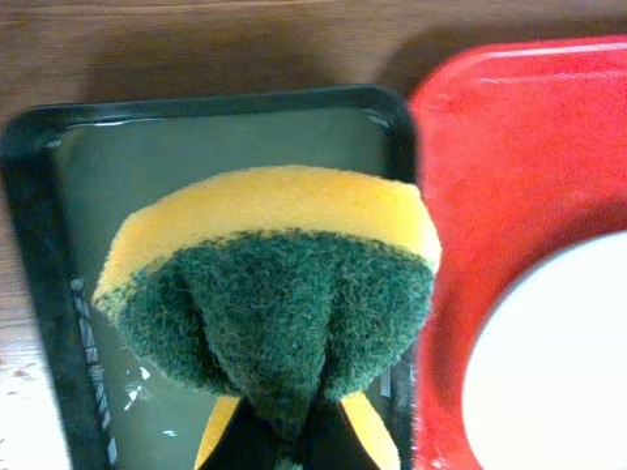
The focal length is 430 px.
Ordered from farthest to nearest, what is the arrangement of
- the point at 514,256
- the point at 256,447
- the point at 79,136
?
the point at 514,256 → the point at 79,136 → the point at 256,447

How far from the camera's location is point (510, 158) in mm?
234

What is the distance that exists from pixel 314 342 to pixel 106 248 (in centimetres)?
19.6

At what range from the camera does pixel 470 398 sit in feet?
0.85

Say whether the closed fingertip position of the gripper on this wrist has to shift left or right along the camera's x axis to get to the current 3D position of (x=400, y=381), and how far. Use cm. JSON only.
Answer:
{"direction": "right", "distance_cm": 5.5}

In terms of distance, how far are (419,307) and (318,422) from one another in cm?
2.5

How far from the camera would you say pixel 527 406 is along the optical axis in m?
0.27

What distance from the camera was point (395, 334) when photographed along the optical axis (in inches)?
2.94

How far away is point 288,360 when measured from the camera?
70mm

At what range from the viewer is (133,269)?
0.213ft

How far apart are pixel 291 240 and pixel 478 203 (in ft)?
0.66

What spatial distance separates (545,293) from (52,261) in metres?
0.27

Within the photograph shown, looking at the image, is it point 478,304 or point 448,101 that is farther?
point 478,304

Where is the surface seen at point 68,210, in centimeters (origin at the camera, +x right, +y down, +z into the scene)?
(-13.2, -1.3, 22.2)

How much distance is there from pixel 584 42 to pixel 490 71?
4.4 cm

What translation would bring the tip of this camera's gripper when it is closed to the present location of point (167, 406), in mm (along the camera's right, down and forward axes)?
(-85, 72, 162)

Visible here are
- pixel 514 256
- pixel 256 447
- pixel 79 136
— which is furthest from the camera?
pixel 514 256

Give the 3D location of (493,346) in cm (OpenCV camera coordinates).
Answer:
(10.6, 6.6, 25.5)

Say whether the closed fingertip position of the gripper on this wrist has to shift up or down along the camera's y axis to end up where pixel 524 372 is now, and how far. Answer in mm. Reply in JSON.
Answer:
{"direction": "down", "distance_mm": 50}

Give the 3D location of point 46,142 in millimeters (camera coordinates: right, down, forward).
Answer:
(-134, -46, 205)

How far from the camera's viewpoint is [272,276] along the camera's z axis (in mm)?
65

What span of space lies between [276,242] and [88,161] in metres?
0.20

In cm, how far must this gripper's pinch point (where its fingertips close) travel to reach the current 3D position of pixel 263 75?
17.1

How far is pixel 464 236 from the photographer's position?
243 mm

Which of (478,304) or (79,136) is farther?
(478,304)

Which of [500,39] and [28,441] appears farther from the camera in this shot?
[28,441]

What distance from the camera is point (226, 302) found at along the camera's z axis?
67 mm
